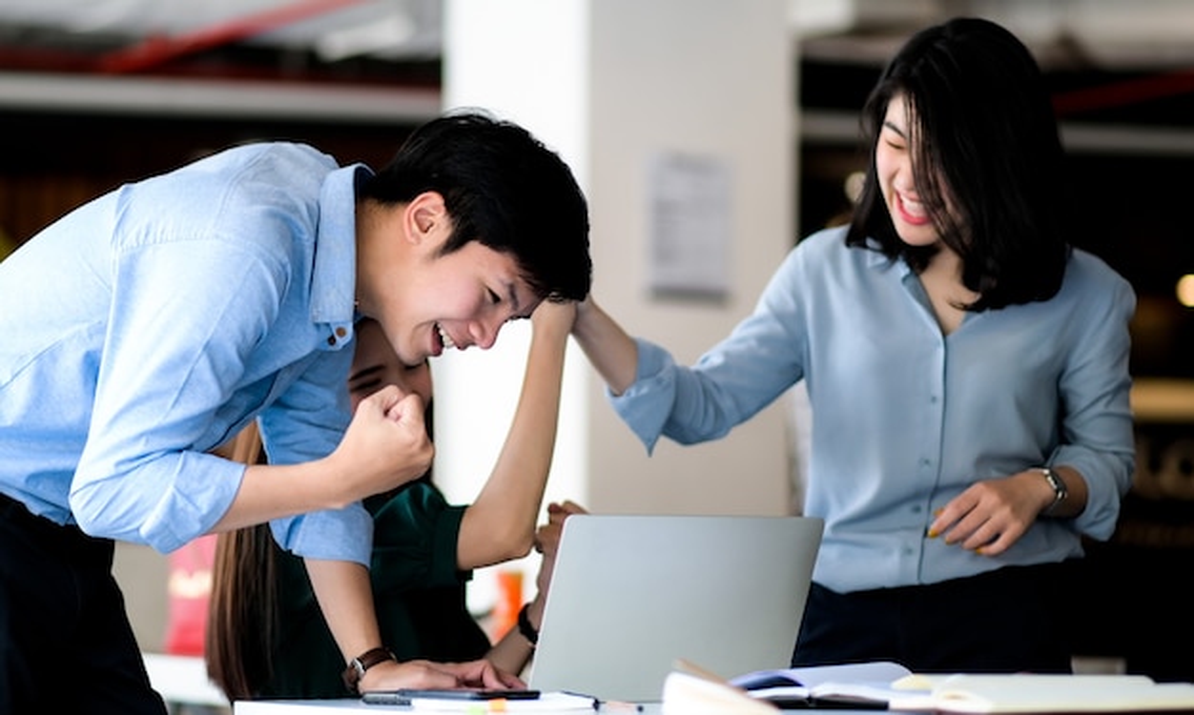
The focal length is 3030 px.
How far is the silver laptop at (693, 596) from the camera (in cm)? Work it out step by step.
Opposite edges: (544, 607), (803, 611)
True span ≈ 23.9 cm
Span in pixels = √((803 - 544)² + (611 - 607)²) = 259 px
Depth = focal length × true span / span in pixels = 3030 × 23.9 / 259 = 279.6 cm
